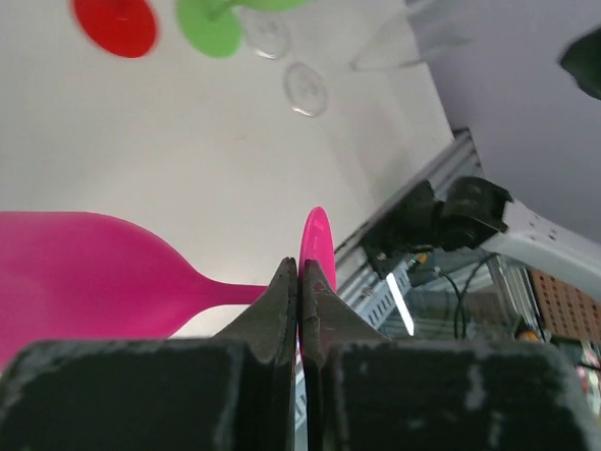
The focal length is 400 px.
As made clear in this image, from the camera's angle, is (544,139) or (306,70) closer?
(306,70)

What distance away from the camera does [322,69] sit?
0.527 metres

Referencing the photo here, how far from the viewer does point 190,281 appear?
0.569 ft

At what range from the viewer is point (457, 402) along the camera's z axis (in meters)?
0.031

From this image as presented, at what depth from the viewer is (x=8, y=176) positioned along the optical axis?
29.3 centimetres

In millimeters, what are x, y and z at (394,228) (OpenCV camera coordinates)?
(137, 4, 575)

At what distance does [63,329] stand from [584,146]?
2.616 feet

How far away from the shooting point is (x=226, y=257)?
40.6 centimetres

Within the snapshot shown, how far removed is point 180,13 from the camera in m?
0.396

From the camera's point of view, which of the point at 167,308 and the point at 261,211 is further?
the point at 261,211

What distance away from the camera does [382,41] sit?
392 mm

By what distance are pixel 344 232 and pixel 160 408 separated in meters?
0.499

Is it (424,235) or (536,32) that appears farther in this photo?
(536,32)

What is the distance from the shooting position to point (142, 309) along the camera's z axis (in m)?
0.165

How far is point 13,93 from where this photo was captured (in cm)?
30.0

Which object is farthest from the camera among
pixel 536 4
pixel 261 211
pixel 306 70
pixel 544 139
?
pixel 544 139

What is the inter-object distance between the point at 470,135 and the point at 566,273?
382 millimetres

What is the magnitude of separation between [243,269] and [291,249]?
0.069 meters

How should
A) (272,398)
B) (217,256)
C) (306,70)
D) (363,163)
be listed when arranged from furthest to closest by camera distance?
1. (363,163)
2. (306,70)
3. (217,256)
4. (272,398)

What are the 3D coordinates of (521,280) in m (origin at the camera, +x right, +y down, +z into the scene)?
(0.499, 0.124, 0.884)

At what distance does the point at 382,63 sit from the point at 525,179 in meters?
0.508

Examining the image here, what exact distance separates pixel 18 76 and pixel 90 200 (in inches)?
4.15

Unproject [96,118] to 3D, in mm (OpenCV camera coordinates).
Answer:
(-174, -91, 337)
